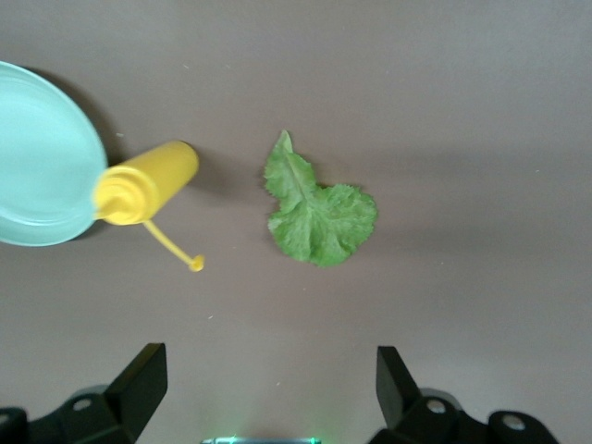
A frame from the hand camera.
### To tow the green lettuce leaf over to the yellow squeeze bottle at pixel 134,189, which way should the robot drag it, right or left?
left

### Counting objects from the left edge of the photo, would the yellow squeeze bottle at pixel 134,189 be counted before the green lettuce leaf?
yes

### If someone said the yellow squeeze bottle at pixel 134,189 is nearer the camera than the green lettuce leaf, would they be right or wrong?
right

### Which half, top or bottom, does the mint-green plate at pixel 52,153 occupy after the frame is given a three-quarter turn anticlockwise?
top

